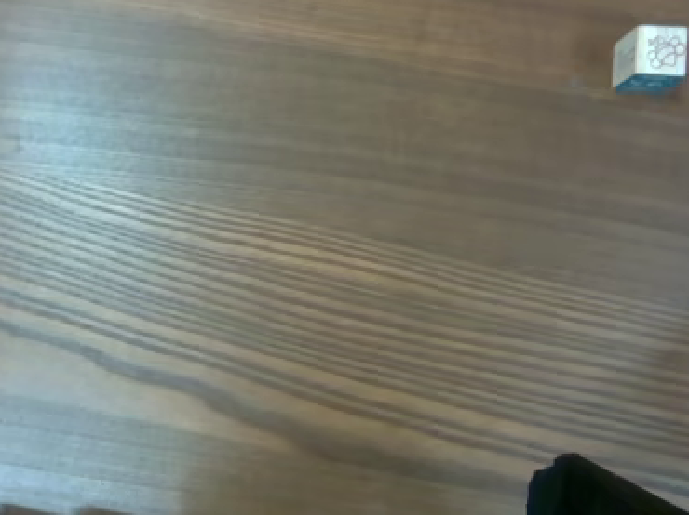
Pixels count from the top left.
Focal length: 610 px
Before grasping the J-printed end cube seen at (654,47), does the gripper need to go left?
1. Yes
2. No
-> 2
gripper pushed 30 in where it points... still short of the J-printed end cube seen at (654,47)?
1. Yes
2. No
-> 2
